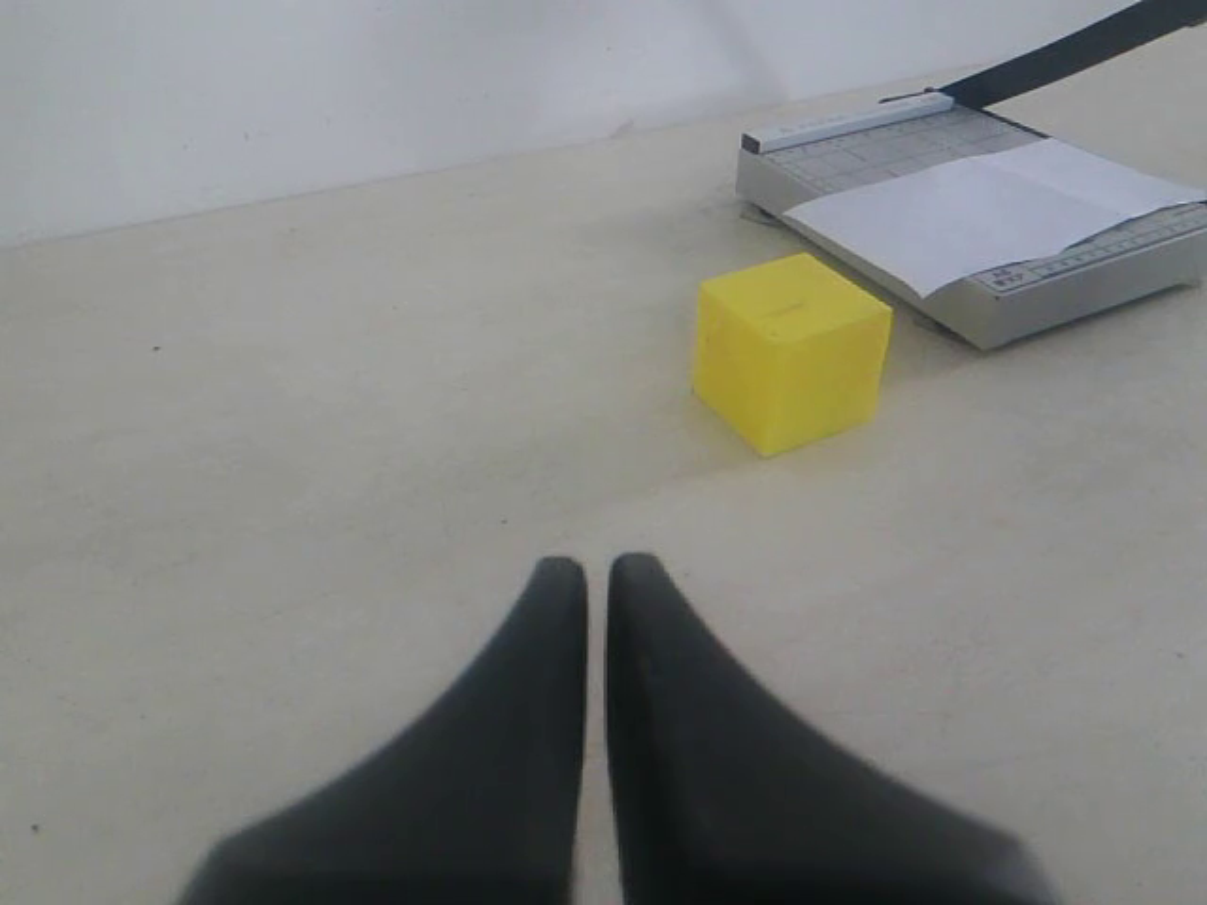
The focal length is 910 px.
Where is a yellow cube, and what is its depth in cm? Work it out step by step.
Location: (791, 353)
Edge pixels: (692, 381), (893, 322)
Span in pixels = sqrt((893 - 692)^2 + (381 - 322)^2) = 209 px
Actual span ≈ 9.3 cm
Distance = focal length * actual span / span in pixels = 910 * 9.3 / 209 = 40.5 cm
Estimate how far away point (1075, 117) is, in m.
0.727
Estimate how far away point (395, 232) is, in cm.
58.2
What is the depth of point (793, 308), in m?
0.388
